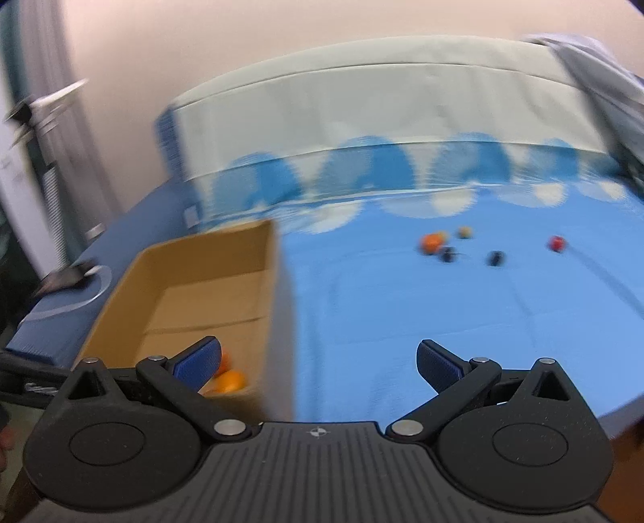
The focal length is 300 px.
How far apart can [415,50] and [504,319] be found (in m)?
0.678

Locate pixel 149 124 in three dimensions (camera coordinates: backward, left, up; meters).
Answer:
(-0.869, 0.612, 0.521)

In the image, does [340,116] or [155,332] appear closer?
[155,332]

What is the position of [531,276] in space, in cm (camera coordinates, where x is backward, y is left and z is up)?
(-44.2, -37.8, -1.3)

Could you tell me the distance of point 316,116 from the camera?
701 mm

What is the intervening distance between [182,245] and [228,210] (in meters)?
0.306

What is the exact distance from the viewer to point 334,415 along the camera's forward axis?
0.337m

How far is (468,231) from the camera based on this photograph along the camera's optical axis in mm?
564

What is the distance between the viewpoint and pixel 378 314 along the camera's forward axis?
46.6 centimetres

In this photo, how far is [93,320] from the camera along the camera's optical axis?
0.399 meters

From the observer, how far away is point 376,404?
340 millimetres

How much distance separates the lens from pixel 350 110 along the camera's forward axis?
689mm

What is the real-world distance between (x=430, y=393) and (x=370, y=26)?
92.8cm

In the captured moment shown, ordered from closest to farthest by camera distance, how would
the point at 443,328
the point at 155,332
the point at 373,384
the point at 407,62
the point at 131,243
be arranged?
the point at 373,384, the point at 443,328, the point at 155,332, the point at 131,243, the point at 407,62

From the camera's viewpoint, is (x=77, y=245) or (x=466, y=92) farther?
(x=77, y=245)

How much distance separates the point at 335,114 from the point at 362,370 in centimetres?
61.3

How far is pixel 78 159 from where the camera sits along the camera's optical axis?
794 millimetres
